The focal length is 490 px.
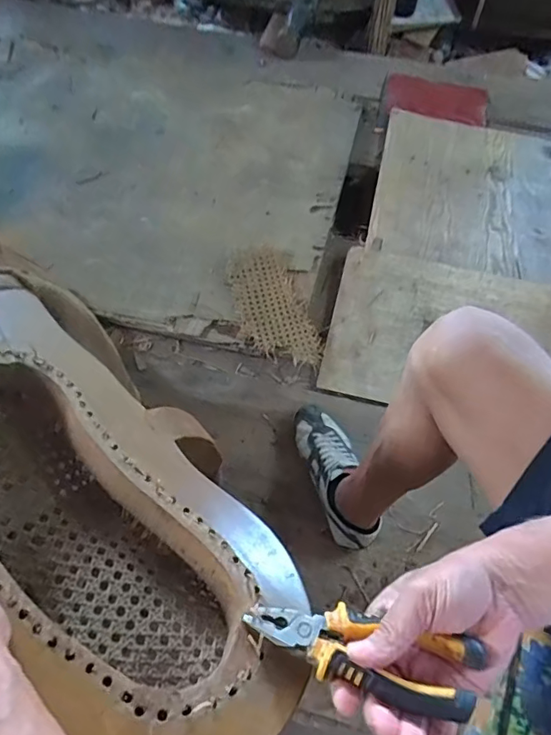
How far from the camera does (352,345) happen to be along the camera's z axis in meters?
1.09

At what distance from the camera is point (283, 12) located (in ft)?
5.93

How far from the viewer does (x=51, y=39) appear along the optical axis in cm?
163.5

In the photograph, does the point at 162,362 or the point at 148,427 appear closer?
the point at 148,427

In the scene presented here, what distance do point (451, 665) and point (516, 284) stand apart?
3.239 feet

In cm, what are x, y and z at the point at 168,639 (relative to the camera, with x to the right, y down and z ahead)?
(-8.5, 21.6, 39.1)

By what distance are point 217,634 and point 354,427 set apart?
0.66m

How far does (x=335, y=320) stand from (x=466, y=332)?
620mm

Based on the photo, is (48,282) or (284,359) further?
(284,359)

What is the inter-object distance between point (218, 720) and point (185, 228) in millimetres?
1079

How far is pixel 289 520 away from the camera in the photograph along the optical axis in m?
0.92

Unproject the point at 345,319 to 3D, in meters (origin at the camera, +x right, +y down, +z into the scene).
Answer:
(0.158, -0.108, 1.110)

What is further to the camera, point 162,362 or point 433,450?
point 162,362

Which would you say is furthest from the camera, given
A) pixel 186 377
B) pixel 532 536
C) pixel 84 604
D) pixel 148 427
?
pixel 186 377

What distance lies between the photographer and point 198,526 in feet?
1.35

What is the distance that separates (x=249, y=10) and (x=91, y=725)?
91.58 inches

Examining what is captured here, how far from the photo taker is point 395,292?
113.5 cm

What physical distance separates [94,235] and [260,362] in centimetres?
54.2

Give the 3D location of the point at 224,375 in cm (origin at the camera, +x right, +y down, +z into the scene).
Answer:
(-10.8, 1.7, 105.0)

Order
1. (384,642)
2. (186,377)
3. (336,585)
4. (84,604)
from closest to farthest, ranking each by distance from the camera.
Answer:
(384,642)
(84,604)
(336,585)
(186,377)

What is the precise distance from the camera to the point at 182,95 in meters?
1.47

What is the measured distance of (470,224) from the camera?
1.26 m

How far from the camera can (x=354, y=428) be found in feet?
3.32
